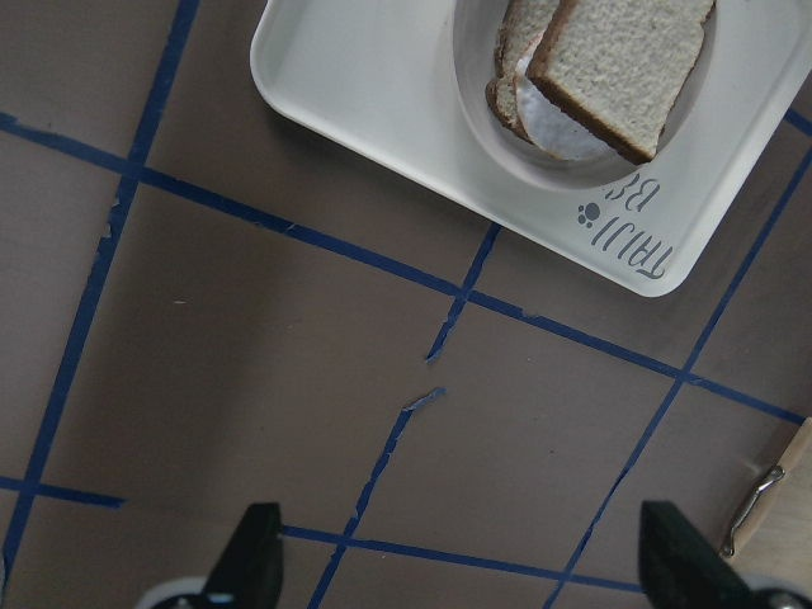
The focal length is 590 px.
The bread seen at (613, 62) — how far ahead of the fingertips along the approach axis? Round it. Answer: The approach-axis offset between the TCP and the bread seen at (613, 62) is 10 in.
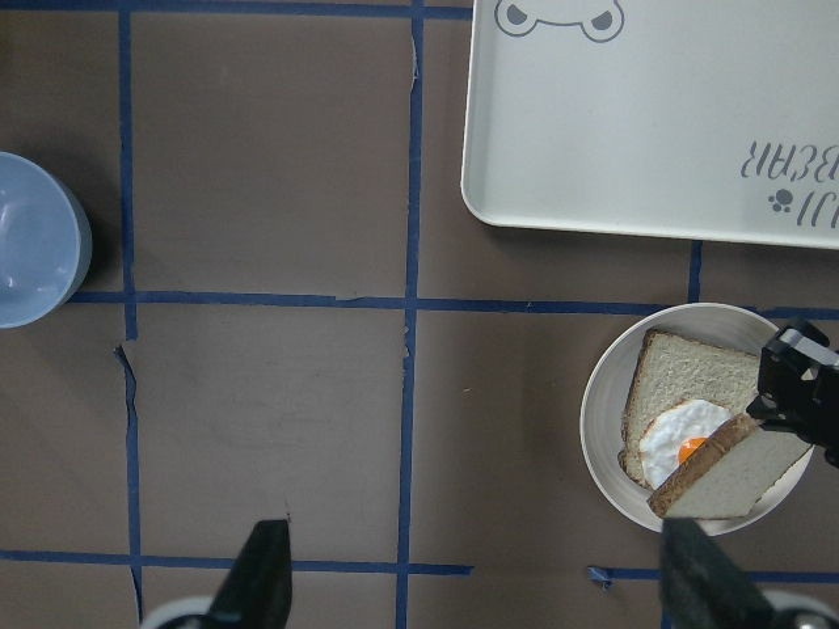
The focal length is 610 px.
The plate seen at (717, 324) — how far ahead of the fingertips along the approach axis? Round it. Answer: The approach-axis offset between the TCP and the plate seen at (717, 324) is 14 in.
